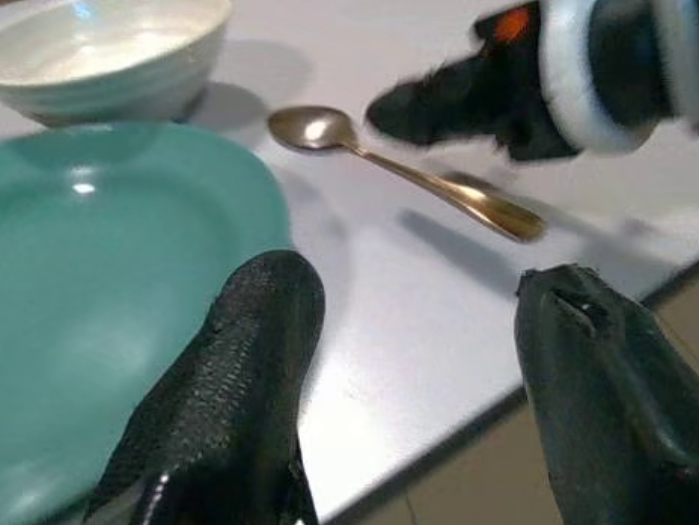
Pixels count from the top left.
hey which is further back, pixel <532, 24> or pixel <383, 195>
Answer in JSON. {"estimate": "pixel <383, 195>"}
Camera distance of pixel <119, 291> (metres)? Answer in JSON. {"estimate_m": 0.260}
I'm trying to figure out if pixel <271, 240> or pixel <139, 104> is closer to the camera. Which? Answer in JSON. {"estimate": "pixel <271, 240>"}
